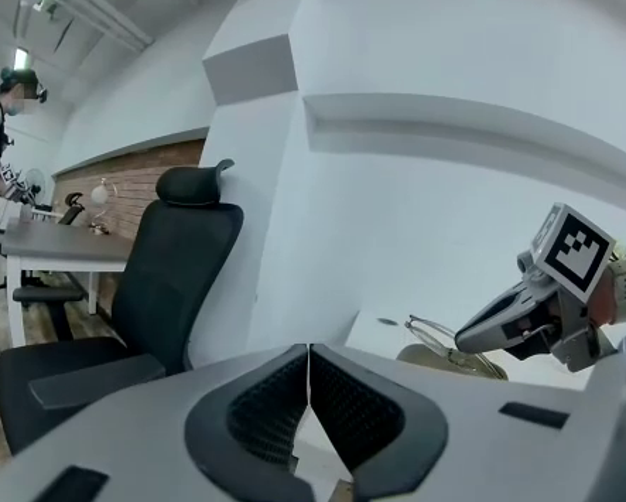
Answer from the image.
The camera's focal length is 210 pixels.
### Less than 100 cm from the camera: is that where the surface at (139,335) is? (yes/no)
yes

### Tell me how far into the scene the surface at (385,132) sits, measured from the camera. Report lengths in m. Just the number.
0.723

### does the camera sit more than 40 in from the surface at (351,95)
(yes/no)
no

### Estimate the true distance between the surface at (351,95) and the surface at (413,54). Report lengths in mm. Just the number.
293

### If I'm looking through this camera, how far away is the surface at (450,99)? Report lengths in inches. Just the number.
20.6

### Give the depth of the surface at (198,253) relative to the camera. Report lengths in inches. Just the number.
21.7

